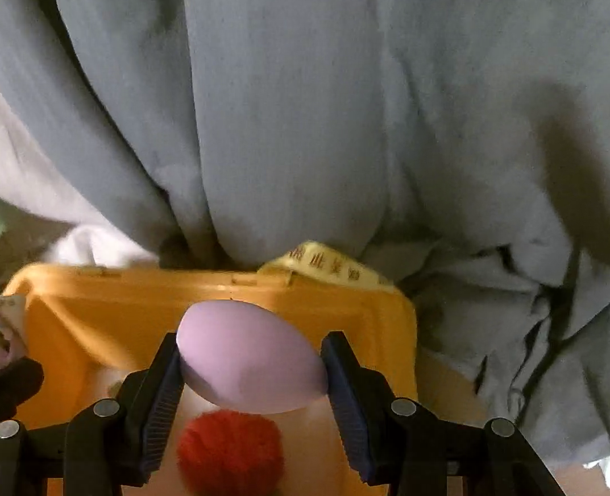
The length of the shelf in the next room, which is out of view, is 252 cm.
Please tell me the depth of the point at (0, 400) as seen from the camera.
8.6 cm
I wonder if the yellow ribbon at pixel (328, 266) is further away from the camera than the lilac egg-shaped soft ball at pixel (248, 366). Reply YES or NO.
YES
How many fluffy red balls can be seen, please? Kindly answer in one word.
One
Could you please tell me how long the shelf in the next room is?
The shelf in the next room is 252 cm long.
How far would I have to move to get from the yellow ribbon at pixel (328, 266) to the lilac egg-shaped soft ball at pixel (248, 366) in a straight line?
11.3 cm
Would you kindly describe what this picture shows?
A black gripper holds a smooth, pale purple egg-shaped object above an orange-yellow container with a fluffy red ball inside, in front of draped grey fabric.
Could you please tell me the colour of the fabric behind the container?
Bluish grey
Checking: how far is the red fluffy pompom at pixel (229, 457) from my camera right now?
19.7 cm
